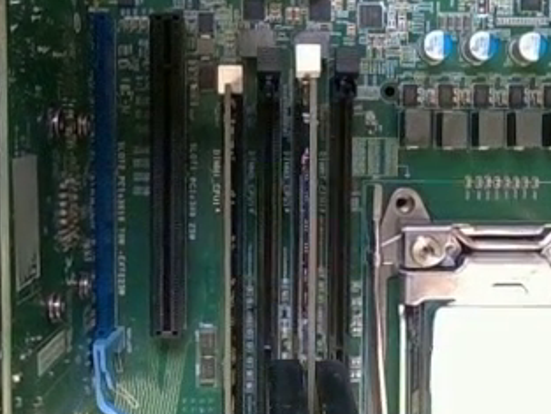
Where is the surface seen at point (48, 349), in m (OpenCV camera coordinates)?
(-0.050, 0.031, 0.152)

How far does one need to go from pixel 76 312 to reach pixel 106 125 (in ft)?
0.177

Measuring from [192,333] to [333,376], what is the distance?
0.068 meters

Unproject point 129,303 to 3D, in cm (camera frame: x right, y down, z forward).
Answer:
(-4.3, 2.8, 20.2)

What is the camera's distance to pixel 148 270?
0.660 feet

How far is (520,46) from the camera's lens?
19.2cm

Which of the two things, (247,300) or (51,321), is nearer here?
(51,321)

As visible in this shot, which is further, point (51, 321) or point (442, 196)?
point (442, 196)

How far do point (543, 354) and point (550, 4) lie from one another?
0.100m

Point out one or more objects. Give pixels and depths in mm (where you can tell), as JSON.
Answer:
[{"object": "CPU socket", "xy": [507, 349], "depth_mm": 199}, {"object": "ram", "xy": [310, 268]}]

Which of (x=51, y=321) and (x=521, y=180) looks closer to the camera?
(x=51, y=321)

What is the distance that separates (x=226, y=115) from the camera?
177 millimetres

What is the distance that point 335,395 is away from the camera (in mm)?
136

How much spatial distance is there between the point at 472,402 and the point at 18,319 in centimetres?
12.9

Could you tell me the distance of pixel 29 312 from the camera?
140mm

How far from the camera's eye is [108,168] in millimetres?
196

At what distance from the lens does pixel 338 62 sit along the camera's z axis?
0.177 m

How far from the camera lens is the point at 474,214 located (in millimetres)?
202
